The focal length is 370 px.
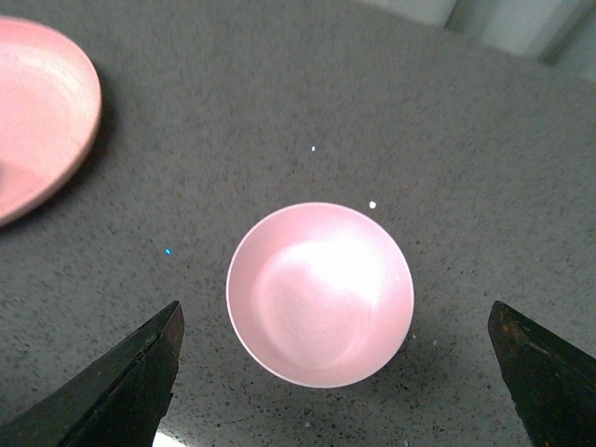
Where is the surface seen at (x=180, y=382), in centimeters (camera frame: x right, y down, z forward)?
(-7.9, 10.3, 24.7)

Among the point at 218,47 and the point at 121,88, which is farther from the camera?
the point at 218,47

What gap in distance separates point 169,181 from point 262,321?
0.14 meters

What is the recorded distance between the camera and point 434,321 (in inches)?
10.74

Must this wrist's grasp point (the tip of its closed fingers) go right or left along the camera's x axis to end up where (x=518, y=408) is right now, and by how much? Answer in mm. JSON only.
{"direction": "right", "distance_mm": 46}

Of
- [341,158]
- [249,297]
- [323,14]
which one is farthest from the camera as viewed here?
[323,14]

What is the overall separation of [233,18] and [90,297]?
0.32 m

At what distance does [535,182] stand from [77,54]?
0.42 meters

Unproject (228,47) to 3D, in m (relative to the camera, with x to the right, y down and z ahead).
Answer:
(-0.071, -0.184, 0.377)

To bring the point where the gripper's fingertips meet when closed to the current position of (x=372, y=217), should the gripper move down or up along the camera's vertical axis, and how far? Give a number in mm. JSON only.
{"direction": "up", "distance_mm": 31}

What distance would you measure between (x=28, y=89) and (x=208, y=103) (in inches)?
6.47

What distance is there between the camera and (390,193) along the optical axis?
316 mm

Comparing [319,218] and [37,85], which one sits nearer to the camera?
[319,218]

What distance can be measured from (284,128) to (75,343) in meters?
0.24

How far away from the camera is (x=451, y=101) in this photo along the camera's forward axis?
1.190ft

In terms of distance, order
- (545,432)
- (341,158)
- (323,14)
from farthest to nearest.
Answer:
(323,14) > (341,158) > (545,432)

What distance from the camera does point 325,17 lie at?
403mm

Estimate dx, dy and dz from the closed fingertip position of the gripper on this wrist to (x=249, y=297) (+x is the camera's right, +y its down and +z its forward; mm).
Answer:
(-42, 26, 160)

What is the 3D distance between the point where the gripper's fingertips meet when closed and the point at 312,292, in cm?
17.7

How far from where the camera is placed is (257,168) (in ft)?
1.05

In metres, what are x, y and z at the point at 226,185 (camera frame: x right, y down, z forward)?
(-0.060, -0.035, 0.310)

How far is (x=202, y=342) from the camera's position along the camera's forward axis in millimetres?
258

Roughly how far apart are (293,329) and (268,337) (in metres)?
0.02

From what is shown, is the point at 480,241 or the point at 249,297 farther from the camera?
the point at 480,241

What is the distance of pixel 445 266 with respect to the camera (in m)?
0.29

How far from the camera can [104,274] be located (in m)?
0.27

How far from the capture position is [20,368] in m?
0.24
